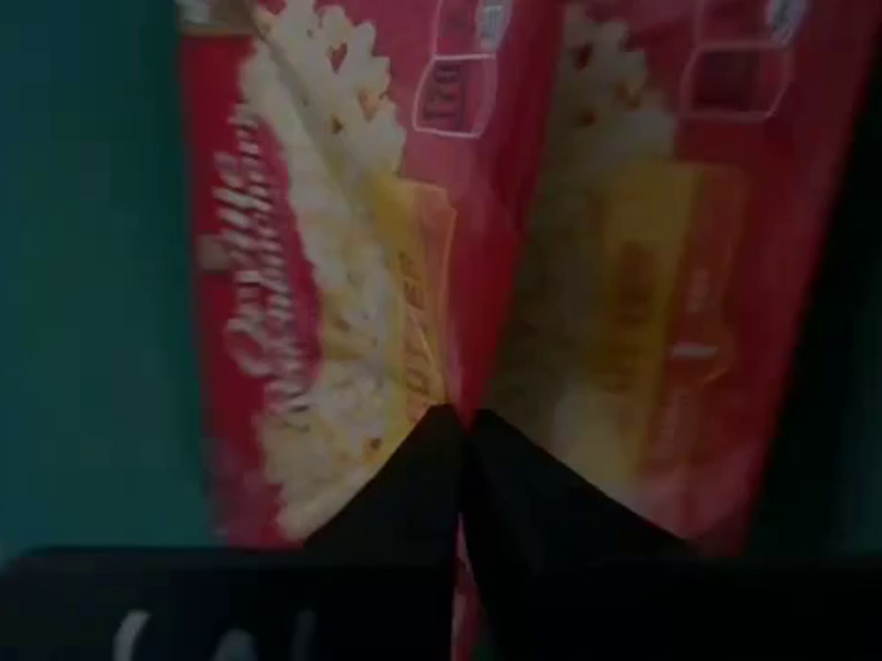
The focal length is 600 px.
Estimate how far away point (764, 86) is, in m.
0.10
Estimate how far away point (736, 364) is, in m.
0.11
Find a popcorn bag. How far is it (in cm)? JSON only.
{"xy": [710, 82], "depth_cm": 10.1}
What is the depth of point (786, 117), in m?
0.10
